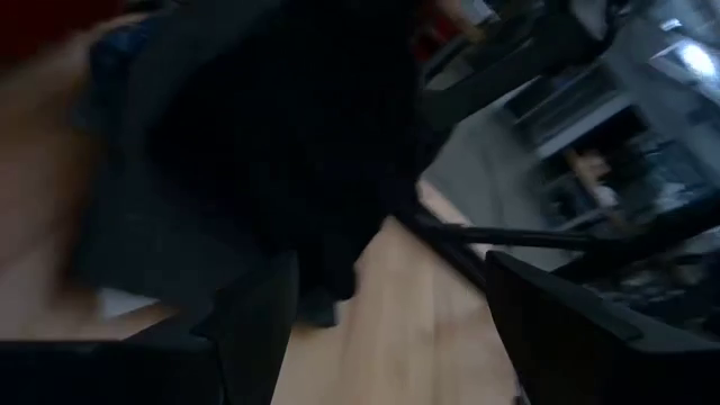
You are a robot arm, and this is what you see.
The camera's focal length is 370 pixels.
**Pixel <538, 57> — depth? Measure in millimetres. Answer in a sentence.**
Pixel <538, 57> lies at roughly 482 millimetres from the camera.

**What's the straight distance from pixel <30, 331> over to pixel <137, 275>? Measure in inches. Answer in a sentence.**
The direct distance between pixel <30, 331> and pixel <137, 275> works out to 2.4 inches.

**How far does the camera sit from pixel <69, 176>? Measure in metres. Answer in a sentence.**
Pixel <69, 176> lies at roughly 0.276 metres from the camera.

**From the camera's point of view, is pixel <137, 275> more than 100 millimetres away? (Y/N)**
Y

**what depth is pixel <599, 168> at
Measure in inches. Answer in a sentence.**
From the lens, pixel <599, 168> is about 191.8 inches away.

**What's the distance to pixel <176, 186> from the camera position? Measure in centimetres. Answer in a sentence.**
From where the picture was taken, pixel <176, 186> is about 25.3 centimetres away.

